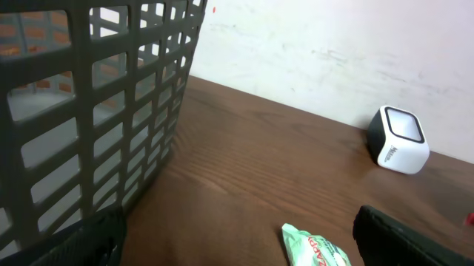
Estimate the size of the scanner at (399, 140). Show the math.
Real size ≈ 12.5 cm
Edge pixels: (367, 130), (428, 150)
Size in the image = √((428 - 367)² + (150 - 130)²) = 64 px
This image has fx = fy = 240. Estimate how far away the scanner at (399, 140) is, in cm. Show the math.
Distance = focal length × real size / size in the image = 240 × 12.5 / 64 = 46.9 cm
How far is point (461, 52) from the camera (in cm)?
48.4
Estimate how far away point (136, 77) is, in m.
0.148
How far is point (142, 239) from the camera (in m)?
0.246
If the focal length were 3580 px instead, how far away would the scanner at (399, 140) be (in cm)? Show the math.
Distance = focal length × real size / size in the image = 3580 × 12.5 / 64 = 699.2 cm
